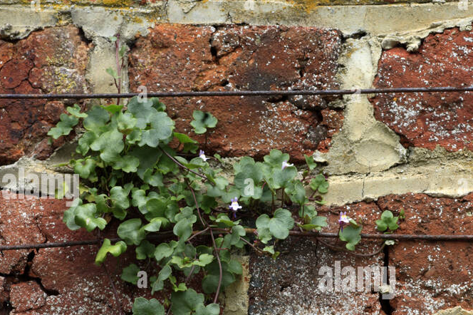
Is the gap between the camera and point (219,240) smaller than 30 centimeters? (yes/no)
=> no
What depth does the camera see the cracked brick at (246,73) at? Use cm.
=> The depth is 49.8 centimeters.
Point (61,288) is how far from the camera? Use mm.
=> 497 millimeters from the camera.
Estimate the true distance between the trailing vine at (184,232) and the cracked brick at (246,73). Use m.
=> Best guess: 0.084 meters.
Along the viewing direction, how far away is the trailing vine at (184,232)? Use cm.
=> It's 47.6 centimeters away.
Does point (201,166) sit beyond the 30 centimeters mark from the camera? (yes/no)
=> yes
